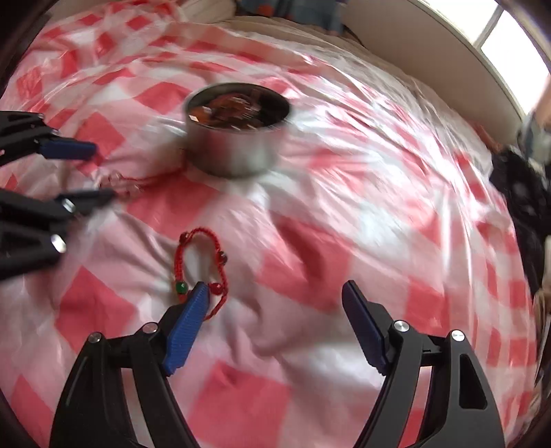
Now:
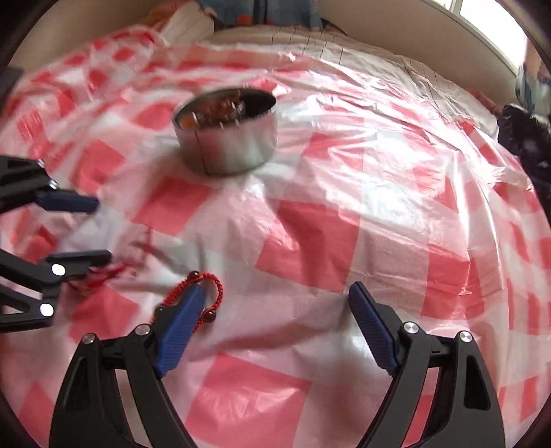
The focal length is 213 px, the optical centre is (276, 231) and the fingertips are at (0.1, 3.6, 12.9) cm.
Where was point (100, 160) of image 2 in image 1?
[98, 137]
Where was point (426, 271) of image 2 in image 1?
[406, 302]
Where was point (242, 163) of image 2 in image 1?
[247, 167]
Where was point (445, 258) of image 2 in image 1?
[423, 292]
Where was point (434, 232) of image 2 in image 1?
[416, 266]
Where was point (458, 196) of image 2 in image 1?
[443, 232]
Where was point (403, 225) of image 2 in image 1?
[390, 255]
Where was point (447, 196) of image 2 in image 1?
[433, 230]
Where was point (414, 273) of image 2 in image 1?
[395, 303]
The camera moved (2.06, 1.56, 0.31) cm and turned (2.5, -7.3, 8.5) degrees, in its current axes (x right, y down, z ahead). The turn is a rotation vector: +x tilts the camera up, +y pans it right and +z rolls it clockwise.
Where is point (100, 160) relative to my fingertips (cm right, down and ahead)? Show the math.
Match in image 1: (98, 137)
Lens distortion: large, but it has little effect on this depth
With the camera's turn undone = (98, 137) rotated by (-2.5, 7.3, -8.5) degrees = (132, 178)
Shift in x = 132 − 100 = 32 px
Pixels from centre = 132 − 276 = -144 px
Depth = (focal length × move right − pixels from centre × move ahead) ÷ shift = (213 × 2.06 − (-144) × 0.31) ÷ 32 = (438.78 − (-44.64)) ÷ 32 = 483.42 ÷ 32 = 15.1 cm
Right of the camera ≈ -17.9 cm
Down from the camera ≈ -7.2 cm
Offset = (right, down, depth) − fingertips = (-17.9, -7.2, 15.1) − (0.1, 3.6, 12.9) = (-18.0, -10.8, 2.2) cm
Between the fingers? no
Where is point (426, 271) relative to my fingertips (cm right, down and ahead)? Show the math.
Match in image 1: (406, 302)
Lens distortion: large, but it has little effect on this depth
With the camera's turn undone = (406, 302) rotated by (-2.5, 7.3, -8.5) degrees = (460, 295)
Shift in x = 460 − 426 = 34 px
Pixels from centre = 460 − 276 = 184 px
Depth = (focal length × move right − pixels from centre × move ahead) ÷ shift = (213 × 2.06 − 184 × 0.31) ÷ 34 = (438.78 − 57.04) ÷ 34 = 381.74 ÷ 34 = 11.2 cm
Right of the camera ≈ 9.8 cm
Down from the camera ≈ 2.6 cm
Offset = (right, down, depth) − fingertips = (9.8, 2.6, 11.2) − (0.1, 3.6, 12.9) = (9.7, -1.0, -1.7) cm
Between the fingers? no
